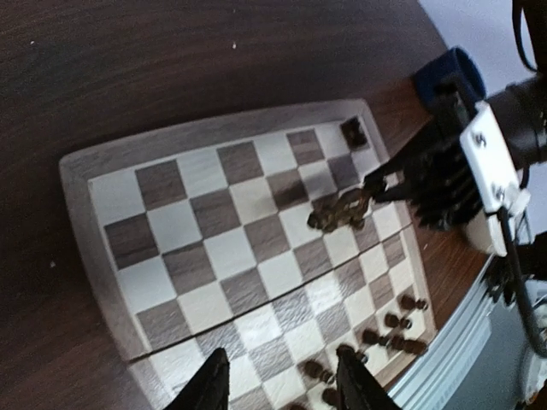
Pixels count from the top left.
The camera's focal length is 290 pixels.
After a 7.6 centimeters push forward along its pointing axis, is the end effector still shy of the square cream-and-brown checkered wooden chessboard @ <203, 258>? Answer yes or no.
Yes.
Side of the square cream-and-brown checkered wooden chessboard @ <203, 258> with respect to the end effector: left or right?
Left.
